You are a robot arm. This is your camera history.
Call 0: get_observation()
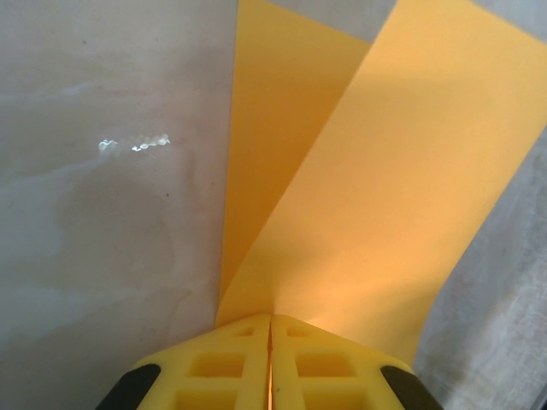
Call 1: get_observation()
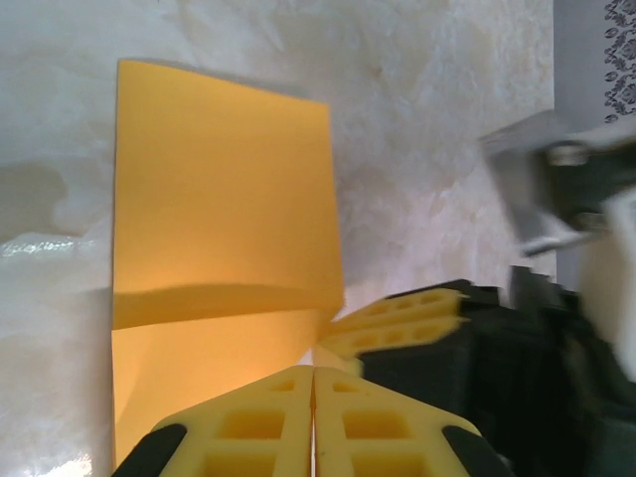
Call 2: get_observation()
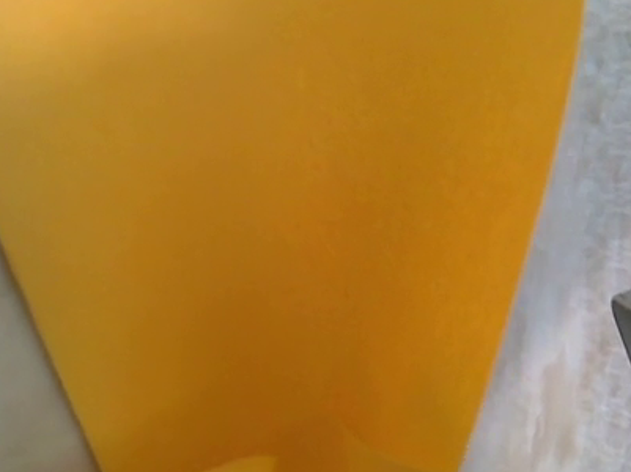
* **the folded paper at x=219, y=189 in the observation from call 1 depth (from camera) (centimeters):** 18.2
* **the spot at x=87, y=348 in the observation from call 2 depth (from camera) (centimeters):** 7.9
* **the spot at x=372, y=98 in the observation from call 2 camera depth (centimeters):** 12.3
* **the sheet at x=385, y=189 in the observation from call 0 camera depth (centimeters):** 11.1
